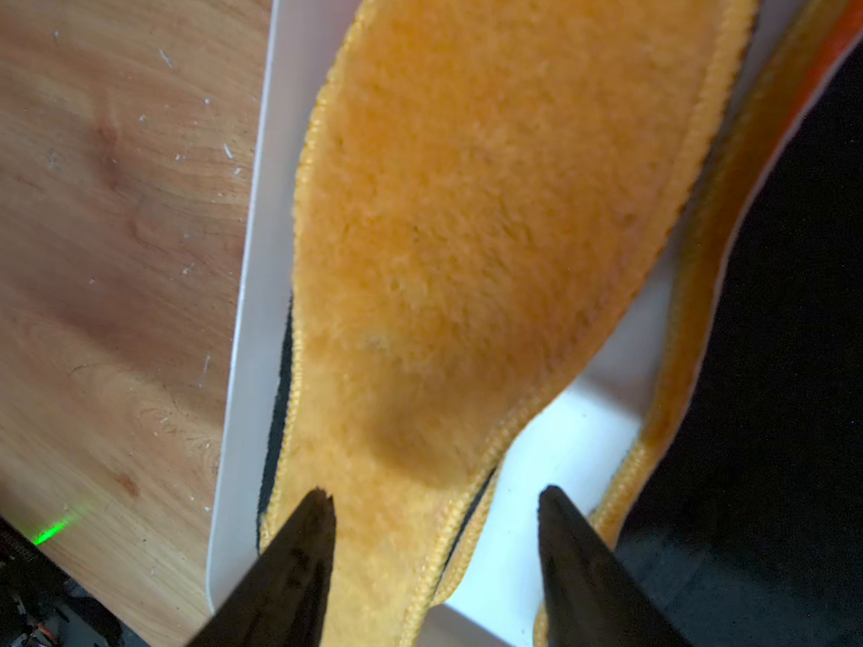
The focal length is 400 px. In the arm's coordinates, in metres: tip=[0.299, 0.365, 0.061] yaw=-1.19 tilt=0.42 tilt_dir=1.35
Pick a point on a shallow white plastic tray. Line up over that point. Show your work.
Shallow white plastic tray: pixel (570, 448)
Going straight down, the gripper lands at: (445, 489)
Offset right in the image ≈ 0.029 m
Offset up in the image ≈ -0.005 m, after correcting for the viewing angle (in raw pixels, the point is above the landing spot)
Image right, in the arm's axes = (cos(yaw), sin(yaw)) = (cos(-1.19), sin(-1.19)) = (0.372, -0.928)
Image up, in the arm's axes = (-sin(yaw), cos(yaw)) = (0.928, 0.372)
Move = offset right × image right + offset up × image up = 0.029 × (0.372, -0.928) + (-0.005) × (0.928, 0.372) = (0.006, -0.029) m
Target = tip + move = (0.299, 0.365) + (0.006, -0.029) = (0.305, 0.336) m
Length of the move = √(0.006² + (-0.029)²) = 0.030 m
Lined up already (within 0.02 m)? 0.030 ≥ 0.02, so no
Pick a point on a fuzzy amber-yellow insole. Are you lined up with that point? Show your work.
Fuzzy amber-yellow insole: pixel (519, 107)
Going straight down, the gripper lands at: (445, 489)
Offset right in the image ≈ 0.013 m
Offset up in the image ≈ 0.085 m
Image right, in the arm's axes = (cos(yaw), sin(yaw)) = (cos(-1.19), sin(-1.19)) = (0.372, -0.928)
Image up, in the arm's axes = (-sin(yaw), cos(yaw)) = (0.928, 0.372)
Move = offset right × image right + offset up × image up = 0.013 × (0.372, -0.928) + 0.085 × (0.928, 0.372) = (0.084, 0.020) m
Target = tip + move = (0.299, 0.365) + (0.084, 0.020) = (0.383, 0.385) m
Length of the move = √(0.084² + 0.020²) = 0.086 m
Lined up (within 0.02 m)? 0.086 ≥ 0.02, so no
